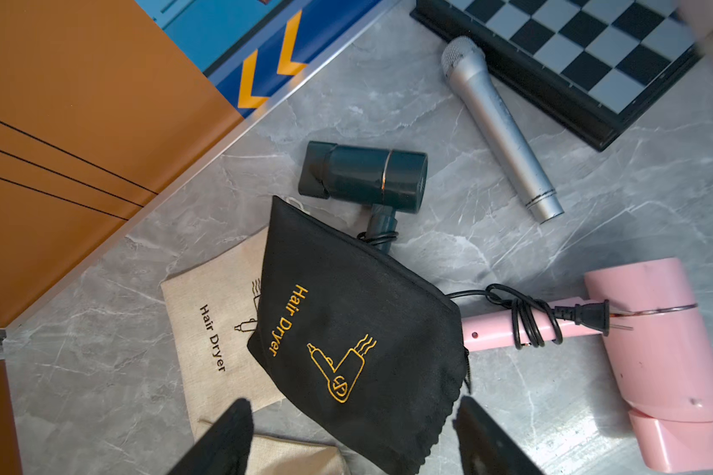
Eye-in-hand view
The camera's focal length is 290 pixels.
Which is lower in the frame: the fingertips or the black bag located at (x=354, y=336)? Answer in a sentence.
In the frame, the fingertips appear lower than the black bag located at (x=354, y=336).

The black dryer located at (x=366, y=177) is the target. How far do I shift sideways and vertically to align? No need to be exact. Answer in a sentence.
You'd go 13 mm right and 11 mm up.

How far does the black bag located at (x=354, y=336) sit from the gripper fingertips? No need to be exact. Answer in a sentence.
The gap is 192 mm.

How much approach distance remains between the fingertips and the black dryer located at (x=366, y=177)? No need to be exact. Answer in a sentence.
I'd say 262 mm.

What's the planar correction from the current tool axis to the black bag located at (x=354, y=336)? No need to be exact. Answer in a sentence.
Move the gripper 1 mm left and 112 mm down.

